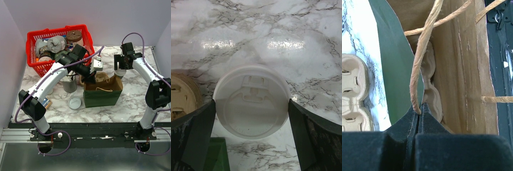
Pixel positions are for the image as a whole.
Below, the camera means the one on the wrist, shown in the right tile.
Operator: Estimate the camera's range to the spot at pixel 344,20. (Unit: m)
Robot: Looks like 0.382 metres.
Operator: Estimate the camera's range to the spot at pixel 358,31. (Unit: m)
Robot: Looks like 0.384 metres.
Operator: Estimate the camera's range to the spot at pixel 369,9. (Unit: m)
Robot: Looks like 0.391 metres.
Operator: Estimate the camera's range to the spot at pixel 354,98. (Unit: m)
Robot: Looks like 0.314 metres.
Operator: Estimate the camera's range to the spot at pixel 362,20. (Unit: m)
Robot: Looks like 0.387 metres.
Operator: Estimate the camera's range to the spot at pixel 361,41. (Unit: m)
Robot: Looks like 0.383 metres.
